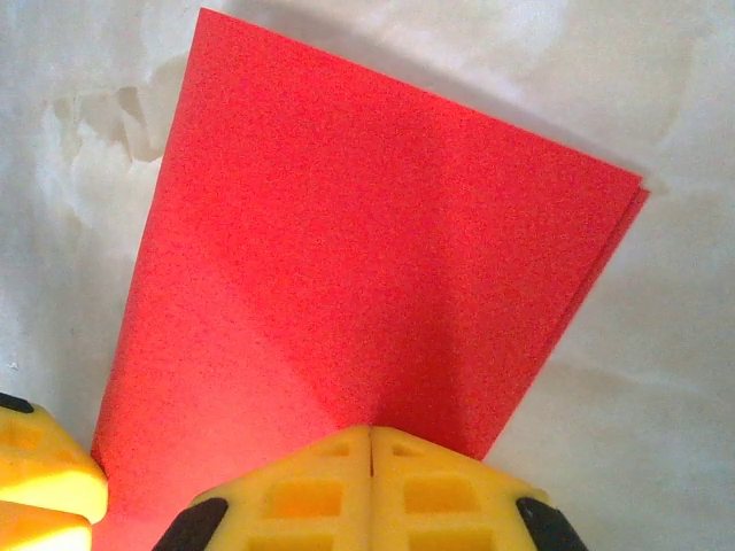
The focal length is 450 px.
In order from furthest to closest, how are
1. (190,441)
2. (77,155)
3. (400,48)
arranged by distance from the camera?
1. (77,155)
2. (190,441)
3. (400,48)

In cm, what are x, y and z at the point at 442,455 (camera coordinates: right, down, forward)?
(1.3, 3.0, 7.7)

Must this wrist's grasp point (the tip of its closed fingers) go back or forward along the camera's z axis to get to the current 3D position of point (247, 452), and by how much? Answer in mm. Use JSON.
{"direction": "forward", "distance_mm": 19}

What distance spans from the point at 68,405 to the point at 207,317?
0.086 metres

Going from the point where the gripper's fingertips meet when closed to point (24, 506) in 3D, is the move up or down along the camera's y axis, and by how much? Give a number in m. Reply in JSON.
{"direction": "down", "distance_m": 0.023}

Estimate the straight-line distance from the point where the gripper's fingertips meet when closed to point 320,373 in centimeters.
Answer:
1.9

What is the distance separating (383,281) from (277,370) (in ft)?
0.116

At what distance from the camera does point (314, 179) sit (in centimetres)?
9.4

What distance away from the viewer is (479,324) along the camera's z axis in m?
0.080

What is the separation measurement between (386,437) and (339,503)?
20 millimetres

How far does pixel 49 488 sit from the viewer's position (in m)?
0.125

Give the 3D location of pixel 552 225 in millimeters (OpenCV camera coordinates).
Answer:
(30, -9, 72)

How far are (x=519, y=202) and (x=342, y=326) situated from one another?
42 mm

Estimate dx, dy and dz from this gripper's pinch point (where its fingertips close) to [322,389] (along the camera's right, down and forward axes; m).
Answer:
(-0.011, -0.012, 0.005)

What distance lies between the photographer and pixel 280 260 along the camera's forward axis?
3.95 inches

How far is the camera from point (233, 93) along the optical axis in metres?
0.102

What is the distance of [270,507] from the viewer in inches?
2.63

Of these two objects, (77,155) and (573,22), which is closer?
(573,22)

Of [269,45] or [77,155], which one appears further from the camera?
[77,155]

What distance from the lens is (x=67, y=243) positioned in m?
0.150

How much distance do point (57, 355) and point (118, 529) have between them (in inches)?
2.50

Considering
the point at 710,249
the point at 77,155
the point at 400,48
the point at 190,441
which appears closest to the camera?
the point at 710,249

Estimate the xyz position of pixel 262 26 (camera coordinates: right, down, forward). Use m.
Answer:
(-0.023, -0.055, 0.097)

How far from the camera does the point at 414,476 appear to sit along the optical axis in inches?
2.77

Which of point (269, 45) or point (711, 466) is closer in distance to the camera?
point (711, 466)

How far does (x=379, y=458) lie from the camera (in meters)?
0.076

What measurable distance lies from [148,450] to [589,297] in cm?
12.6
